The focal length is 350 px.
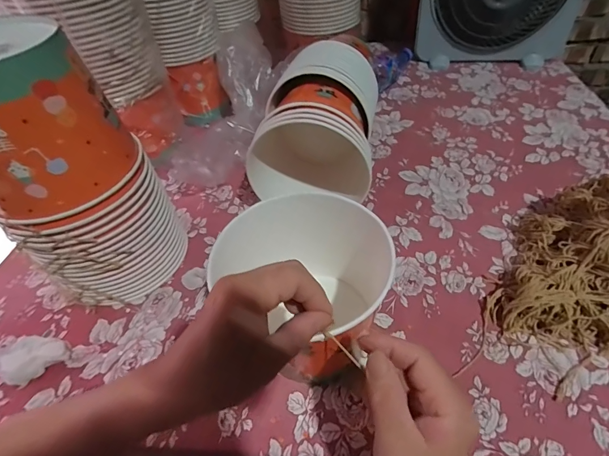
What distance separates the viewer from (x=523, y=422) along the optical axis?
1.054ft

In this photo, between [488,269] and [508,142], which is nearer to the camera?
[488,269]

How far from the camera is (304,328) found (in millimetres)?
230

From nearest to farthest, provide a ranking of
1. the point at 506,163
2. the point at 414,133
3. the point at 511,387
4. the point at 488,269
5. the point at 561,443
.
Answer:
the point at 561,443, the point at 511,387, the point at 488,269, the point at 506,163, the point at 414,133

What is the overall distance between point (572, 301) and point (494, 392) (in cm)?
12.8

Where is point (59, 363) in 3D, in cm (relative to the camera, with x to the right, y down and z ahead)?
(-27.9, 15.5, 41.8)

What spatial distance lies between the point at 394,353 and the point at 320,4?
2.220ft

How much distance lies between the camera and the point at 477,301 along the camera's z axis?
1.340ft

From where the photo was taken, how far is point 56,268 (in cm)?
40.3

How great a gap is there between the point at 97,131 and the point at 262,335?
0.272 metres

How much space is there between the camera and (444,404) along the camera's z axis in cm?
21.2

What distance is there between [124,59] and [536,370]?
664 mm

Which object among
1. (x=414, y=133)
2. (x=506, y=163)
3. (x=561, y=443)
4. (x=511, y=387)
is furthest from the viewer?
(x=414, y=133)

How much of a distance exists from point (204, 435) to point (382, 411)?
0.691 ft

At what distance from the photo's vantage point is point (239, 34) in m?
0.659

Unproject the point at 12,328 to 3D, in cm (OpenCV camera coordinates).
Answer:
(-36.6, 12.6, 46.1)

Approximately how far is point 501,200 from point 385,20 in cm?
74.3

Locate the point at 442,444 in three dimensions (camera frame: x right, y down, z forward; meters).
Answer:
(0.082, 0.129, 0.205)

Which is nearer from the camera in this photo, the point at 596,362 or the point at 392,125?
the point at 596,362

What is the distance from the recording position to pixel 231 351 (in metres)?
0.209

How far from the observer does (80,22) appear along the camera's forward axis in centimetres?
47.2

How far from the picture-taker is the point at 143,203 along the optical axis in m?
0.417

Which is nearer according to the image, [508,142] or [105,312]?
[105,312]
